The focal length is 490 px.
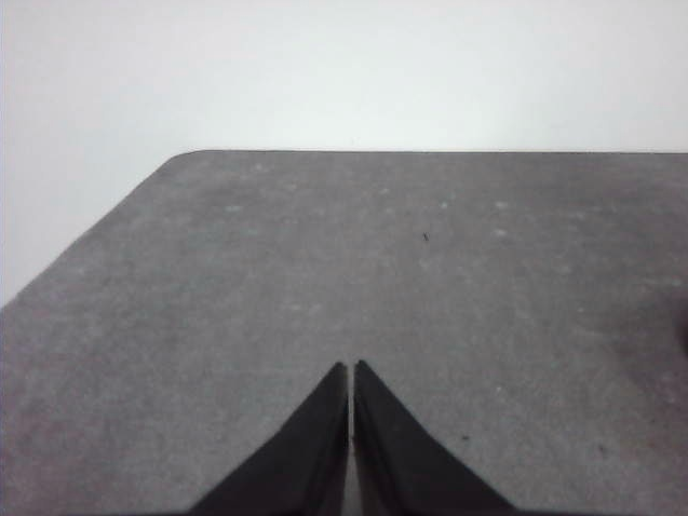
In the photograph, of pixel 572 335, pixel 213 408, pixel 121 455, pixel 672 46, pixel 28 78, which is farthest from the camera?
pixel 28 78

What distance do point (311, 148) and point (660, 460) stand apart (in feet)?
1.868

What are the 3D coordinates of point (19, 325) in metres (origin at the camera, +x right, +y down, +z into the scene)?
(-0.236, 0.049, 0.363)

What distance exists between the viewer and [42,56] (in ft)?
2.163

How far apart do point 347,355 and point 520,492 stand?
13.2 cm

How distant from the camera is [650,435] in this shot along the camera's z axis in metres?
0.272

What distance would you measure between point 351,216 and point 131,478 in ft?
1.093

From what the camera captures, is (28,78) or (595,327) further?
(28,78)

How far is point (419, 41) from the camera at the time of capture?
63.6 cm

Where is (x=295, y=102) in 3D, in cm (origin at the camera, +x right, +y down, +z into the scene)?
(-6.7, -21.5, 67.8)

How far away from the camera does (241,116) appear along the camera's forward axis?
689 mm

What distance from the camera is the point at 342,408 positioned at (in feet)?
0.332

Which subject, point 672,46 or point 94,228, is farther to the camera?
point 672,46

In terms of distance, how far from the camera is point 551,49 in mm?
634

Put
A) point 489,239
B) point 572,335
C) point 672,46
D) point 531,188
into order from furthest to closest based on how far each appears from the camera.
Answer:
point 672,46
point 531,188
point 489,239
point 572,335

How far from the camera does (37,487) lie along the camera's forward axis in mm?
248

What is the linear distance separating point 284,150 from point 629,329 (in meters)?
0.511

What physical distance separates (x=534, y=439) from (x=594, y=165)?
1.643 ft

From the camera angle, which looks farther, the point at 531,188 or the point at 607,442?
the point at 531,188

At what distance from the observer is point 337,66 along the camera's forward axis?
0.654m

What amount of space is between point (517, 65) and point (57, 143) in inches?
25.53

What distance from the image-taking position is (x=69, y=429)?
280 millimetres

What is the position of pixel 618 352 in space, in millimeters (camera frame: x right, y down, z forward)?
(186, 64, 332)
